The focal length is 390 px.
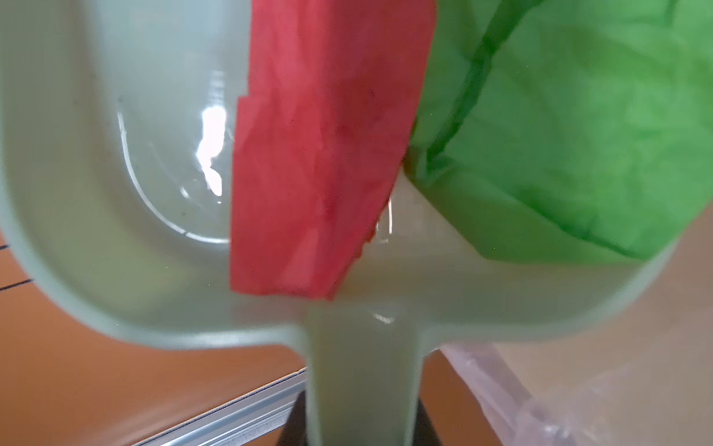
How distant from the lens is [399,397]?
73 mm

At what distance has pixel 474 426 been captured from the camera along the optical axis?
1.940ft

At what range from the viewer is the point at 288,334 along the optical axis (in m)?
0.069

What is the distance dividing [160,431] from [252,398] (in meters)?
0.127

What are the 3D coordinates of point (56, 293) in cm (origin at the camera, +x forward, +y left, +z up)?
(6.6, 5.0, -1.1)

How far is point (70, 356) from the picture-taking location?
406 mm

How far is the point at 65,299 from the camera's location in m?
0.066

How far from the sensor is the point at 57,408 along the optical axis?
44.7 cm

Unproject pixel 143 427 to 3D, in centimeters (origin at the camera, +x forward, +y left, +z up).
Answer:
(54.5, 28.3, -25.1)

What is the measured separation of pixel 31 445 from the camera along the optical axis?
0.468 m

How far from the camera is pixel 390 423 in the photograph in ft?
0.240

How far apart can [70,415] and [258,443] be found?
0.788ft
